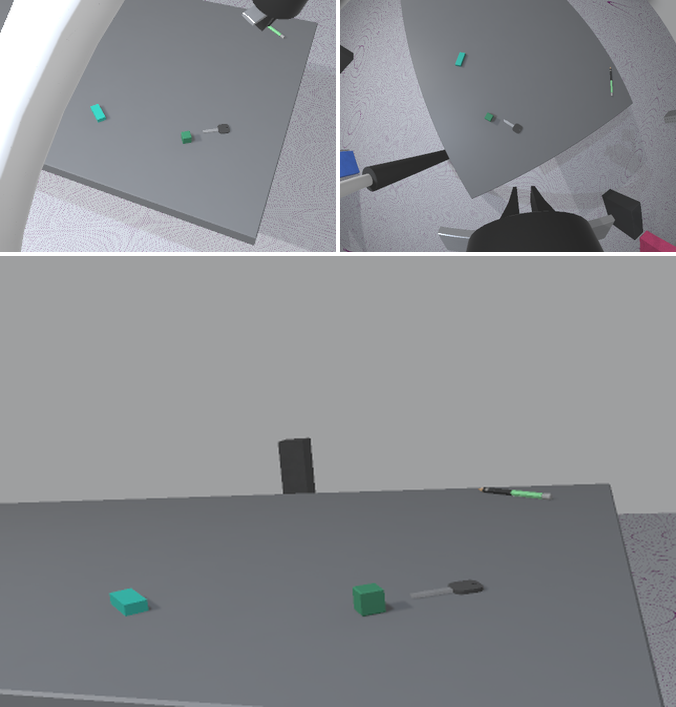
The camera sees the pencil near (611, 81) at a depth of 438 millimeters.
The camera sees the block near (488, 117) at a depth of 397 millimeters.
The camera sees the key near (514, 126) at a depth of 414 millimeters.
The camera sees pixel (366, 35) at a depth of 1317 millimeters.
